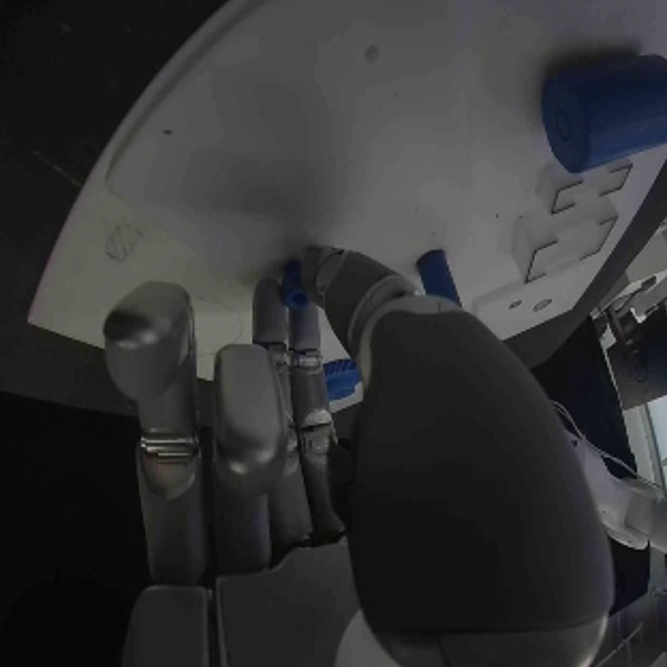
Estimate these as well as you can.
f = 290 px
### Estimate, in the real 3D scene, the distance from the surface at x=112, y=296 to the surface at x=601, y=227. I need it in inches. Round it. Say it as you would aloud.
Eleven inches.

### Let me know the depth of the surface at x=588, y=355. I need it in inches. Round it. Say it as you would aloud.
Forty-three inches.

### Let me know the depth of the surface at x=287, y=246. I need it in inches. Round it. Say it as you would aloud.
Four inches.

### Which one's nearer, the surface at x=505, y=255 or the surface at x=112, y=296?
The surface at x=112, y=296.

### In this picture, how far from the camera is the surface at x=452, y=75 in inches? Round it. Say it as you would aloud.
Three inches.

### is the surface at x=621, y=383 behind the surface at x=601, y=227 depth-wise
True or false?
True.

